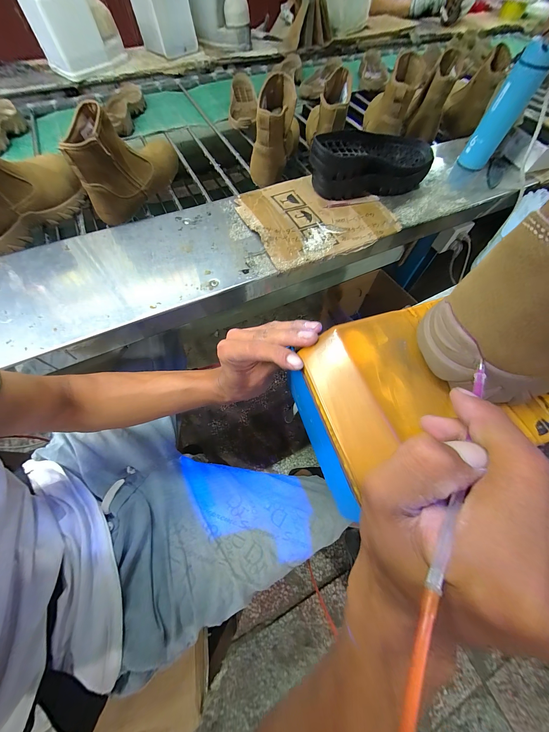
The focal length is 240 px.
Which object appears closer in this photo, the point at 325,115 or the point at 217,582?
the point at 217,582

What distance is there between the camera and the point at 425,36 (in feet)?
3.60

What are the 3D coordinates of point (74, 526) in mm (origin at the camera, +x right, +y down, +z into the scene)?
(-262, 211, 317)

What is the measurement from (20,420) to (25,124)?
40.08 inches

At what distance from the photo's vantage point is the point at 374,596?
0.427 feet

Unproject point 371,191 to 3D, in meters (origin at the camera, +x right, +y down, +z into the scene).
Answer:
(0.210, -0.377, 0.522)

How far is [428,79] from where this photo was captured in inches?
23.51

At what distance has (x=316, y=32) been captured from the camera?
968 millimetres

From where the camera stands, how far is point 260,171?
1.894 feet

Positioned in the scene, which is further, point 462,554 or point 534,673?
point 534,673

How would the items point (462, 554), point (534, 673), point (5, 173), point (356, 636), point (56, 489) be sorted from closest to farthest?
point (462, 554) → point (356, 636) → point (56, 489) → point (5, 173) → point (534, 673)

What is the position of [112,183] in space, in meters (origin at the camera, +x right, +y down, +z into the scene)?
(-0.314, -0.355, 0.469)

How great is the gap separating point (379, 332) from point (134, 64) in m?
1.42

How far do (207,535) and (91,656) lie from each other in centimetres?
16.1

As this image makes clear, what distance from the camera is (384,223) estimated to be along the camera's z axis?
0.49 meters

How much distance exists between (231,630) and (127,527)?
1.658ft

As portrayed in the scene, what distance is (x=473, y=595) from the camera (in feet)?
0.27

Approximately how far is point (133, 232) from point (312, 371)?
0.47 metres

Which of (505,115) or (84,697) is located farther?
(505,115)

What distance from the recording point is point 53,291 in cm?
40.2

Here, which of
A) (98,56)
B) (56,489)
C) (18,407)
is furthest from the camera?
(98,56)

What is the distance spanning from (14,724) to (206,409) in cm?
82.9

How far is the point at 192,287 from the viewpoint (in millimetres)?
414
